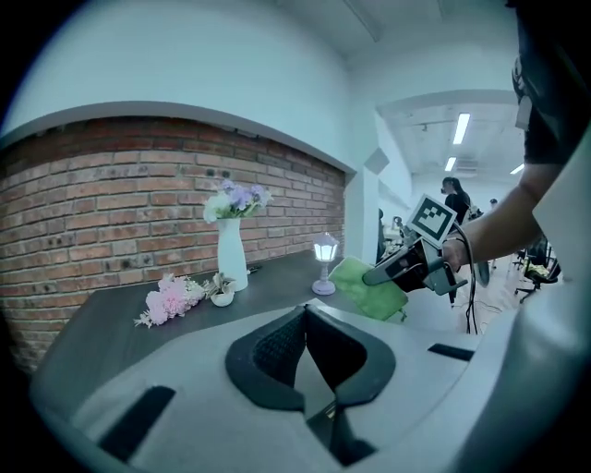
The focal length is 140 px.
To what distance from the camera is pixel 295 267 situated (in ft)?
2.150

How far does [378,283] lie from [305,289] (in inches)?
10.65

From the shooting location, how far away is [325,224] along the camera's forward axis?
3.639ft

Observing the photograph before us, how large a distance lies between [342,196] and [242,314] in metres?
1.228

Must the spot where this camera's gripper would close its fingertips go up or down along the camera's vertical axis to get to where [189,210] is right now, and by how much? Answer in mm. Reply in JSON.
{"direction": "up", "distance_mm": 164}

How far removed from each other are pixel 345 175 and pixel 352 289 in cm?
124.0

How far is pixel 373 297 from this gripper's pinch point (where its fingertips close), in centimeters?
19.5

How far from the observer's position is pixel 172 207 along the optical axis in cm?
44.1

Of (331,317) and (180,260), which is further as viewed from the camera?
(180,260)

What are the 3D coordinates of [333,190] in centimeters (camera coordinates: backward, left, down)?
(-115.2, -29.6, -39.6)

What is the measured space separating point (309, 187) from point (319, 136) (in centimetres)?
35.3

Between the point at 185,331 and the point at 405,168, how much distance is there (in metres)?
4.913

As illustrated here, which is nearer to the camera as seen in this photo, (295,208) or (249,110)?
(249,110)

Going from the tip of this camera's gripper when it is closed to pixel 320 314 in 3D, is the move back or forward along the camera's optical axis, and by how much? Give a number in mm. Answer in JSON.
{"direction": "back", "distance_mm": 20}

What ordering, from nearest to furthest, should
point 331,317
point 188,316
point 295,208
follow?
point 331,317 < point 188,316 < point 295,208

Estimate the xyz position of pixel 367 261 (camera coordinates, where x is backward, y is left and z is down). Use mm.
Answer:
(-1298, -672, 251)

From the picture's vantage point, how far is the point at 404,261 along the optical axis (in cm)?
19.7

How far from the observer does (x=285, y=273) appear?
1.889 feet

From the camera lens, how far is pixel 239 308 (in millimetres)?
338

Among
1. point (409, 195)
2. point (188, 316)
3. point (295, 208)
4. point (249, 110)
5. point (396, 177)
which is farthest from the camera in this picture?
point (409, 195)

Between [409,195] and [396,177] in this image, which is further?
[409,195]

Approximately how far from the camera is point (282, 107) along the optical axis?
572 millimetres

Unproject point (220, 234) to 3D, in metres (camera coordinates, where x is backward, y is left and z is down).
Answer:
(-0.406, 0.249, -0.008)

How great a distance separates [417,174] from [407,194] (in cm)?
126.6

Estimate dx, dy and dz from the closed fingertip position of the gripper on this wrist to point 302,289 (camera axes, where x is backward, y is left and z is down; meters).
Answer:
(-0.339, -0.002, 0.123)

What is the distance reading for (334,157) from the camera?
2.959 feet

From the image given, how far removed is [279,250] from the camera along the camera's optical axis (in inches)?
32.47
